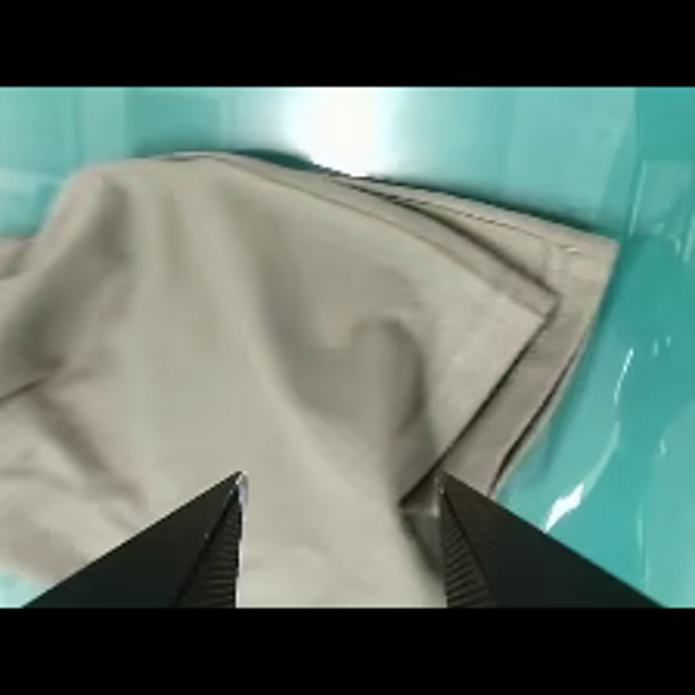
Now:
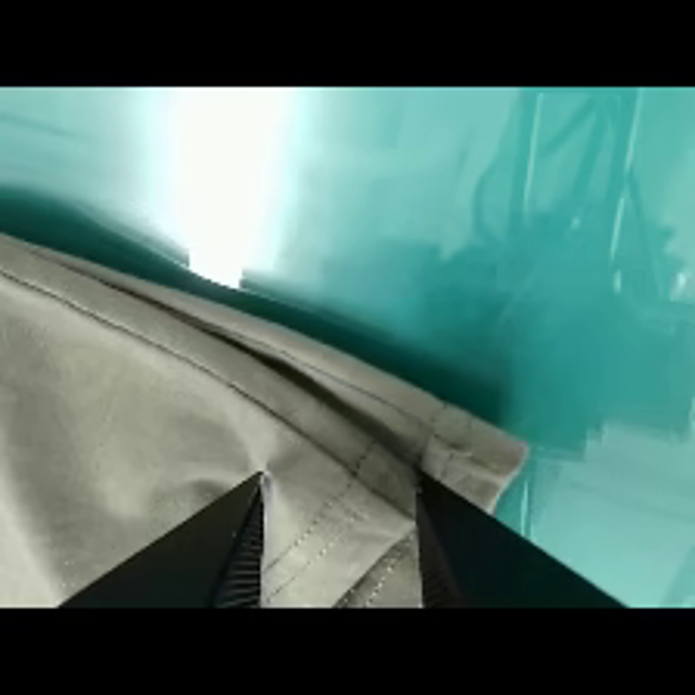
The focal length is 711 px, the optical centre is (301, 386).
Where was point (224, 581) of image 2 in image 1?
on the gripper
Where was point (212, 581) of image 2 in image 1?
on the gripper
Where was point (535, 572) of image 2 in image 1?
on the gripper
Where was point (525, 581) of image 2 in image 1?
on the gripper
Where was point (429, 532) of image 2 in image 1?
on the gripper
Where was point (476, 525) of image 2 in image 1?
on the gripper
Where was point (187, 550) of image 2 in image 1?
on the gripper
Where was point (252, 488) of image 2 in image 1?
on the gripper
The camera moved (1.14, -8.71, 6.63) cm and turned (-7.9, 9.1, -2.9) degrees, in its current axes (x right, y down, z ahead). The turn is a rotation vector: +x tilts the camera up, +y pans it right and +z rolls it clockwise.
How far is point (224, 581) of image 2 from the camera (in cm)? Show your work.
In image 1: it moves with the camera, so can't triangulate
Depth by eye ≈ 12.6 cm
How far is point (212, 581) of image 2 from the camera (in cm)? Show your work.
In image 1: it moves with the camera, so can't triangulate
Depth by eye ≈ 11.8 cm
